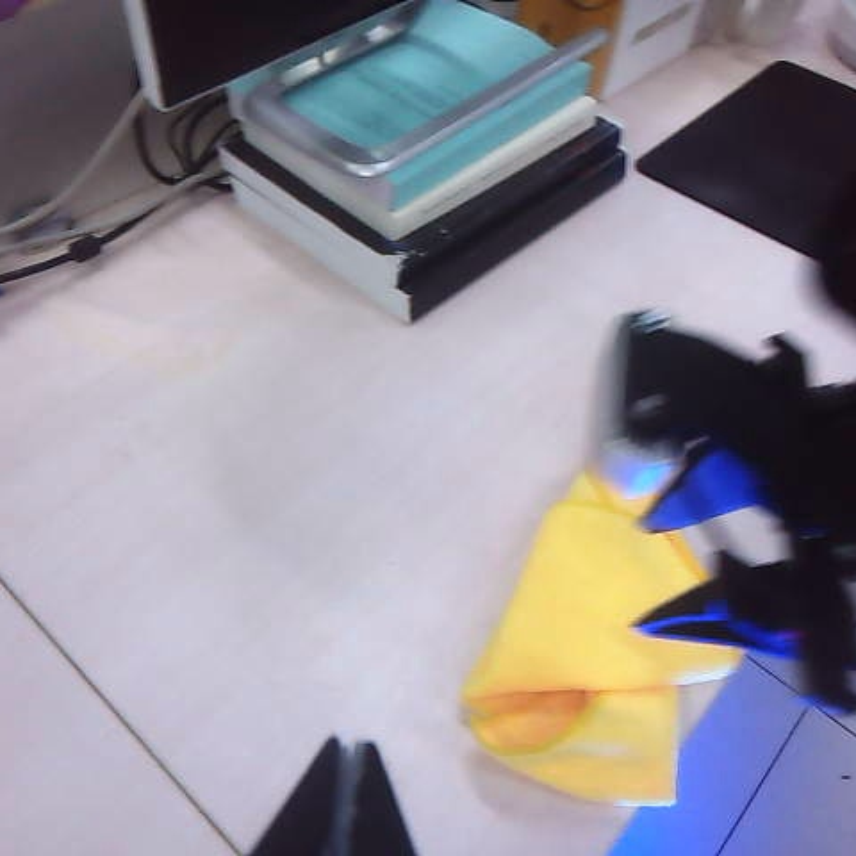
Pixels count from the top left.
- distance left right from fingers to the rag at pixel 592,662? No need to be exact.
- My estimate is 9 cm right.
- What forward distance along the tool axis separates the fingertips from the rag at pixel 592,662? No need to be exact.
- 25 cm more.
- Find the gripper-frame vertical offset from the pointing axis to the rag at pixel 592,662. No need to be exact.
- You'd move 23 cm down.
